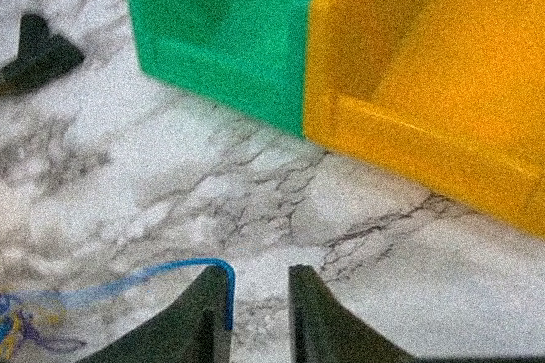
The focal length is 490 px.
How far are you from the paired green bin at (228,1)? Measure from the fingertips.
roughly 227 millimetres

